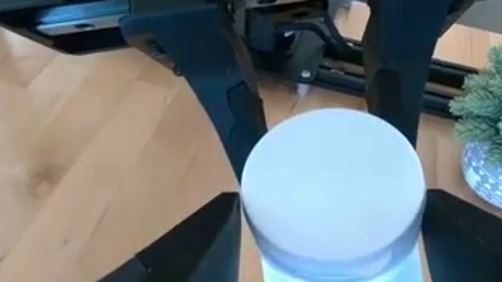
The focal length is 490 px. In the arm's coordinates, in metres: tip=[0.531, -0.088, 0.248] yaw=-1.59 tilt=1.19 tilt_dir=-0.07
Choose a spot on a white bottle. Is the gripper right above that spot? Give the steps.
White bottle: at (333, 184)
Where the gripper would land: (340, 218)
Offset right in the image ≈ -0.003 m
Offset up in the image ≈ 0.000 m
Image right, in the arm's axes = (cos(yaw), sin(yaw)) = (cos(-1.59), sin(-1.59)) = (-0.019, -1.000)
Image up, in the arm's axes = (-sin(yaw), cos(yaw)) = (1.000, -0.019)
Move = offset right × image right + offset up × image up = -0.003 × (-0.019, -1.000) + 0.000 × (1.000, -0.019) = (0.000, 0.003) m
Goal = tip + move = (0.531, -0.088) + (0.000, 0.003) = (0.531, -0.085) m
Length of the move = √(0.000² + 0.003²) = 0.003 m
Lined up (within 0.02 m)? 0.003 < 0.02, so yes
